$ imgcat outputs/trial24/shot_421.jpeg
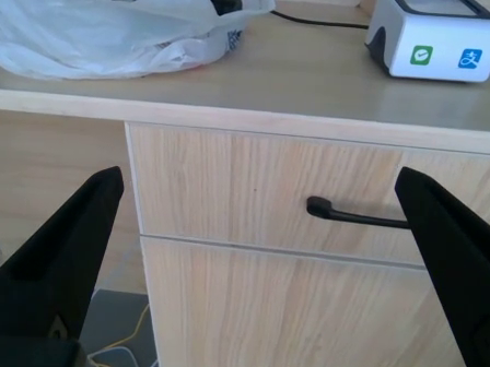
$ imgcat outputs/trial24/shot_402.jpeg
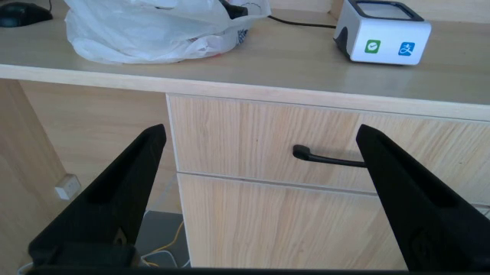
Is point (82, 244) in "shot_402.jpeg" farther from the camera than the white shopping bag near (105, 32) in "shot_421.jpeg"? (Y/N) N.
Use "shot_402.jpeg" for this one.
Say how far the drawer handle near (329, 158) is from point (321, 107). About 73 millimetres.
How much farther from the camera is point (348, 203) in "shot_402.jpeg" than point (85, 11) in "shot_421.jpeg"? 121 millimetres.
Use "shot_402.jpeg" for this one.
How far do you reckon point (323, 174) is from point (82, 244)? About 335 millimetres.
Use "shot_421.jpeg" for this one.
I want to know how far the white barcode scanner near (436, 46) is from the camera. About 332 millimetres.
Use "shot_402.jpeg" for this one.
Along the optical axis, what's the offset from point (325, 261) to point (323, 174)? About -139 millimetres.
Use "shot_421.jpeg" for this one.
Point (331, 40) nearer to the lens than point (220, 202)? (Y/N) N.
